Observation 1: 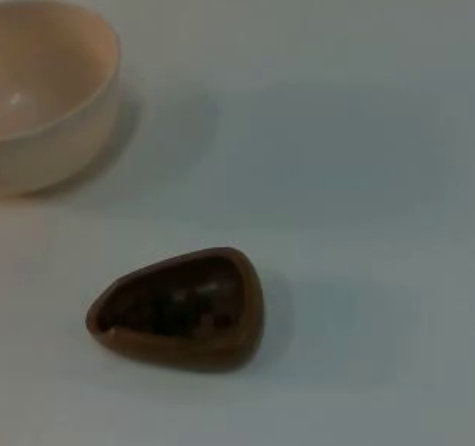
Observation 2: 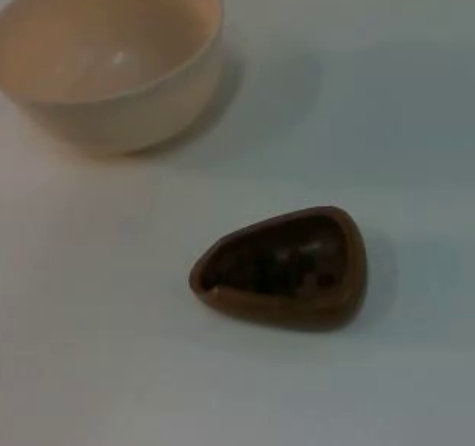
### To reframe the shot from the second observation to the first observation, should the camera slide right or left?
Right

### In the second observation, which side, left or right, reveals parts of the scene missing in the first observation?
Left

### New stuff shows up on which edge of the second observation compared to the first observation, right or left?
Left

